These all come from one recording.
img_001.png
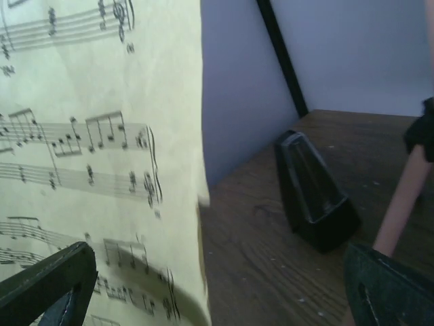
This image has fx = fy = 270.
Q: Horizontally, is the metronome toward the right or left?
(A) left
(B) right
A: B
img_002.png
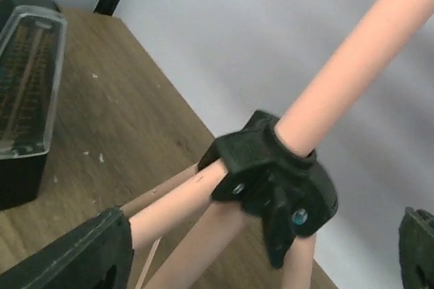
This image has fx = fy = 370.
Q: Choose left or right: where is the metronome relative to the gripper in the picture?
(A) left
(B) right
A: A
